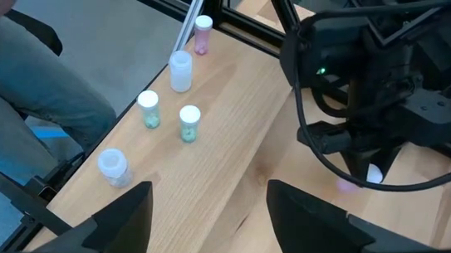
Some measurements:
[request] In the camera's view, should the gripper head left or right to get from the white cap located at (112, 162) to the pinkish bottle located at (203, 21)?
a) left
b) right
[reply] b)
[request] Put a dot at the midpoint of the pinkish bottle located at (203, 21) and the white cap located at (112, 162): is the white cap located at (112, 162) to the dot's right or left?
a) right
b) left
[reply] b)
